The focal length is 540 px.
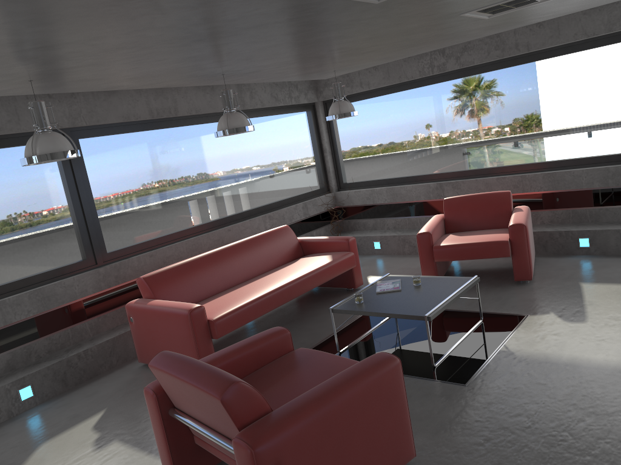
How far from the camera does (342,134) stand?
8753 millimetres

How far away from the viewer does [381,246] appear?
812cm

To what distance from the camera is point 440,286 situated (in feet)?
15.8

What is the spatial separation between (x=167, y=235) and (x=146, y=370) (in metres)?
1.82

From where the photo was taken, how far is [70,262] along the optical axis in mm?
5627

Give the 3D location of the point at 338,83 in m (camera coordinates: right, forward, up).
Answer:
(0.33, 6.38, 1.77)

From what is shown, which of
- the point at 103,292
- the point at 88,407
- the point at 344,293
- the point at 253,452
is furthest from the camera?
the point at 344,293

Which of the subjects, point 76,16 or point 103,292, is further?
point 103,292

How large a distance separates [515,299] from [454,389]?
1.88 metres

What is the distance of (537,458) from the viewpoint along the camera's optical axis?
9.61 ft

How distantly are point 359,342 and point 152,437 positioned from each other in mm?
1982

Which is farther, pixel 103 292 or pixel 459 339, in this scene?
pixel 103 292

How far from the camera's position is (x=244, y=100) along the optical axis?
7.41m

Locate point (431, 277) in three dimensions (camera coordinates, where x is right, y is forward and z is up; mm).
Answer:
(1154, 5132, -425)

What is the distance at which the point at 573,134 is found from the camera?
664 centimetres

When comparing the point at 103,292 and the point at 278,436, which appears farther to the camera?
the point at 103,292

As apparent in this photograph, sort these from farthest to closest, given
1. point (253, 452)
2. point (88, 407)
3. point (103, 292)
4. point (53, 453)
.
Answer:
point (103, 292)
point (88, 407)
point (53, 453)
point (253, 452)

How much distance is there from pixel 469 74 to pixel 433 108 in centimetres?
70

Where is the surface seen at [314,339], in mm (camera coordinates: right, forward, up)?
(38, 5249, -1045)

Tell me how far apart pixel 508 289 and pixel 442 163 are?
269 cm

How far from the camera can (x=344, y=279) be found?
21.7ft

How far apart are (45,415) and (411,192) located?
217 inches

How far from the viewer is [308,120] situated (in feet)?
28.5
